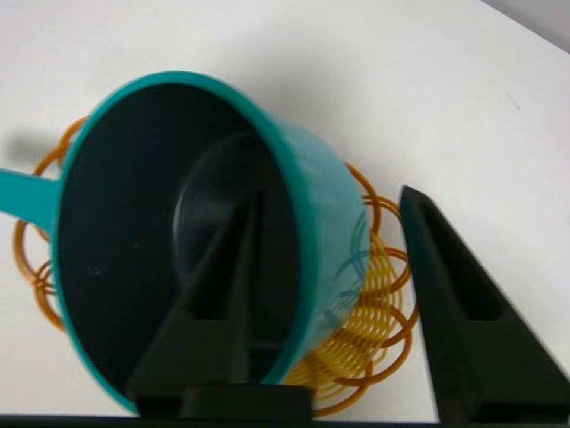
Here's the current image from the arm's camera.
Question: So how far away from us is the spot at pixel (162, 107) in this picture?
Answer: 10.8 centimeters

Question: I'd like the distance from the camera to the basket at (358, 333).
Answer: 19.5 centimeters

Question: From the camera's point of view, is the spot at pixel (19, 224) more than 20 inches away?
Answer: no

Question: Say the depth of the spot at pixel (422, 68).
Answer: 25.7 centimeters

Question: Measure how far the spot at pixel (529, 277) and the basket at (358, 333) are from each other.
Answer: 10.7 centimeters

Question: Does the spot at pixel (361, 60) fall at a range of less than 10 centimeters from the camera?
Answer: no

